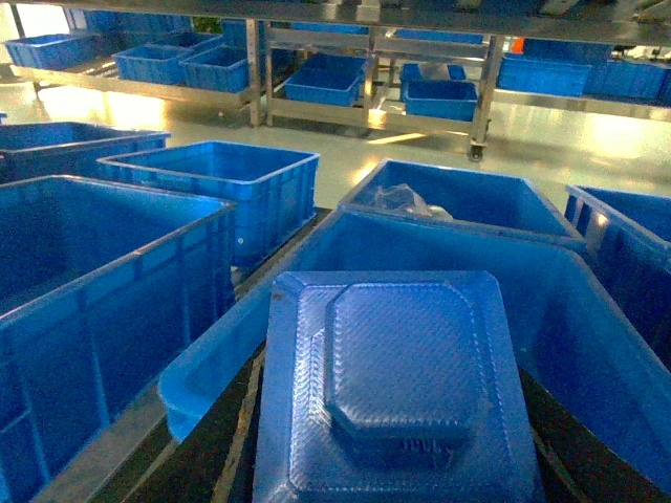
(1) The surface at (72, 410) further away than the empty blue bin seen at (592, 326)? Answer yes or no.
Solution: no
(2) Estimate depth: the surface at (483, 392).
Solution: Roughly 6.5 cm from the viewpoint.
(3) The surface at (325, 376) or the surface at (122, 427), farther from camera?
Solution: Looks like the surface at (122, 427).
